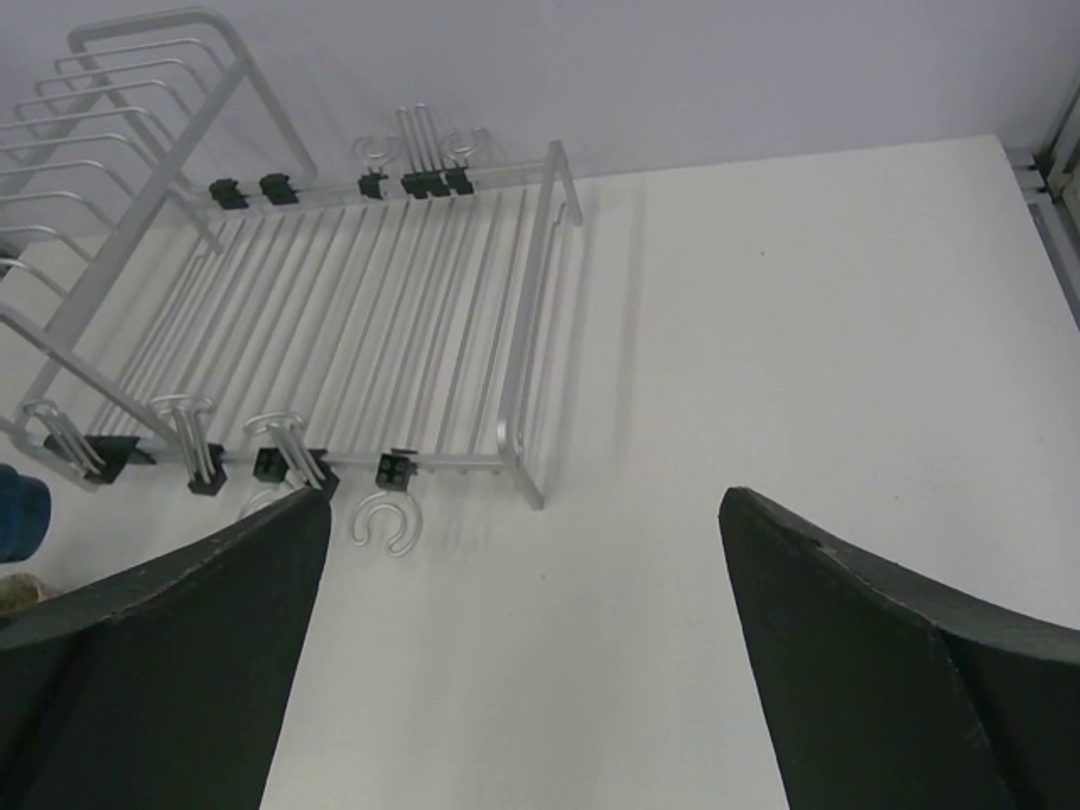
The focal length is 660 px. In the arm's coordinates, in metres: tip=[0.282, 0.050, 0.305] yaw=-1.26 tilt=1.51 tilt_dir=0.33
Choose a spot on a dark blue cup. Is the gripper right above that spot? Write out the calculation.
Dark blue cup: pixel (24, 496)
Where the gripper would land: (641, 739)
Offset right in the image ≈ -0.333 m
Offset up in the image ≈ 0.114 m
Image right, in the arm's axes = (cos(yaw), sin(yaw)) = (cos(-1.26), sin(-1.26)) = (0.306, -0.952)
Image up, in the arm's axes = (-sin(yaw), cos(yaw)) = (0.952, 0.306)
Move = offset right · image right + offset up · image up = -0.333 · (0.306, -0.952) + 0.114 · (0.952, 0.306) = (0.007, 0.352) m
New position = tip + move = (0.282, 0.050) + (0.007, 0.352) = (0.289, 0.402) m
Distance to move = √(0.007² + 0.352²) = 0.352 m
Lined up (within 0.02 m)? 0.352 ≥ 0.02, so no
